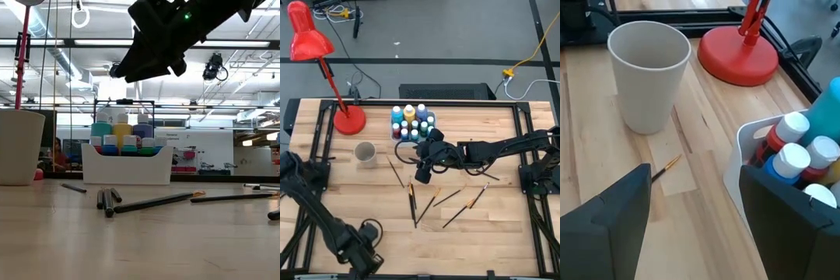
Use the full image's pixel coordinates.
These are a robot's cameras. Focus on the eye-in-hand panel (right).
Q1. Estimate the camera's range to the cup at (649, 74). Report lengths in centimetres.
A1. roughly 24.5 cm

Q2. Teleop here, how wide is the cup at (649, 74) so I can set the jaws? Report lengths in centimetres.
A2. roughly 7.7 cm

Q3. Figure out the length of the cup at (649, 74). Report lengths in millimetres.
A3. roughly 127 mm

